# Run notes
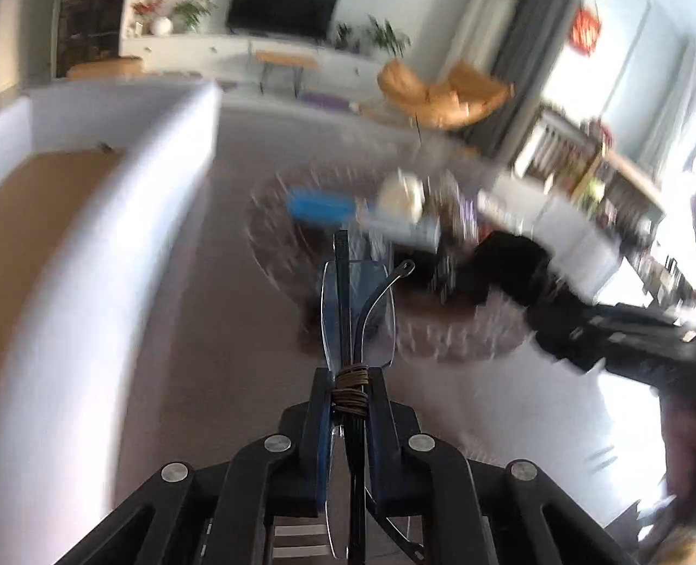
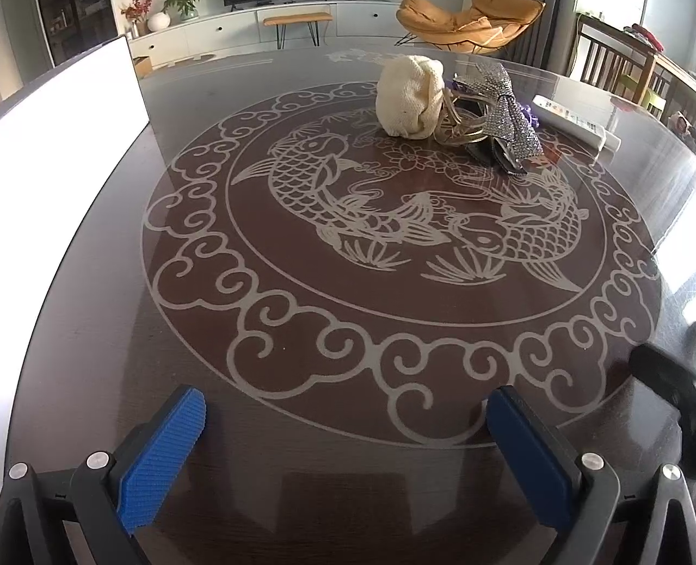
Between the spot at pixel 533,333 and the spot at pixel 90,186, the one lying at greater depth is the spot at pixel 90,186.
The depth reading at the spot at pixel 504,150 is 20.2 centimeters.
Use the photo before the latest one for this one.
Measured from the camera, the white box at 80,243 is 12.7 centimeters away.
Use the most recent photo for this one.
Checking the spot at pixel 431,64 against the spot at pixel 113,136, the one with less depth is the spot at pixel 431,64.
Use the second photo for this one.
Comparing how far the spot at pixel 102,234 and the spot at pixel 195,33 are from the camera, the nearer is the spot at pixel 102,234.
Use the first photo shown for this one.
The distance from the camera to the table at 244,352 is 23.1 centimeters.
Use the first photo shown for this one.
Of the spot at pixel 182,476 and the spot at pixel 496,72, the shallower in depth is the spot at pixel 182,476.
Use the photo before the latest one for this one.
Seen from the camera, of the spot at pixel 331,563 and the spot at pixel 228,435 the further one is the spot at pixel 228,435.
